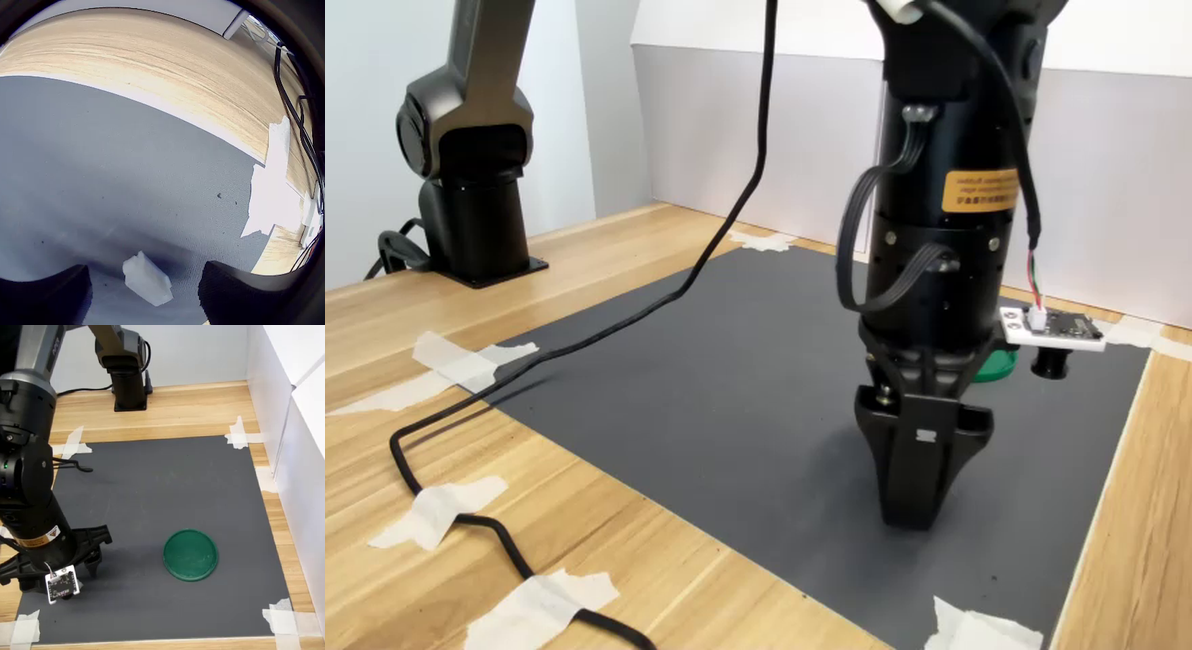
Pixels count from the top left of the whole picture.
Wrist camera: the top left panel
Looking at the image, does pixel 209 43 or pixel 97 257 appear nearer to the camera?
pixel 97 257

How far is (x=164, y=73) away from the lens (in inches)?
3.74

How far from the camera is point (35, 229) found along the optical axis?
0.08 m

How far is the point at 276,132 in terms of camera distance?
0.10 meters

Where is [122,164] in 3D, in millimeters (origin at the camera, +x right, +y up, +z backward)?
(-18, -1, -88)

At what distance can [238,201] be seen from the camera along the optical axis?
9.5 cm

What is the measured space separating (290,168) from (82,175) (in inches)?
5.52

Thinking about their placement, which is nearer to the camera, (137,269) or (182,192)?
(137,269)

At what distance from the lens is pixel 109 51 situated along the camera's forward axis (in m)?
0.09

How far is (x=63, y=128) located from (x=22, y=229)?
0.217 ft

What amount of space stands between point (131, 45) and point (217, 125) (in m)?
0.07

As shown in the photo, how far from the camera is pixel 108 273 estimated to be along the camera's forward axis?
8.2 cm

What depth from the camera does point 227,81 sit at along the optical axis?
101mm

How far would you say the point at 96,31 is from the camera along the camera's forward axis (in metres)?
0.09

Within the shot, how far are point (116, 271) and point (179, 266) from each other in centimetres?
3.4

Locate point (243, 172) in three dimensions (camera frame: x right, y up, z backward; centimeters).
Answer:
(4.6, -0.5, -9.7)
